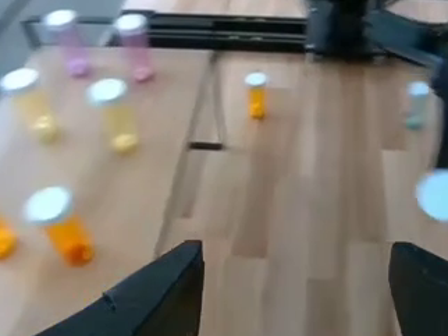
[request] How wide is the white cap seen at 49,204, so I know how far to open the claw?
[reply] 2.9 centimeters
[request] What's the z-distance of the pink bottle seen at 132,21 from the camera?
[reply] 41.1 centimeters
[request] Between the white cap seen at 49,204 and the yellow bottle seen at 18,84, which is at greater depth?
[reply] the yellow bottle
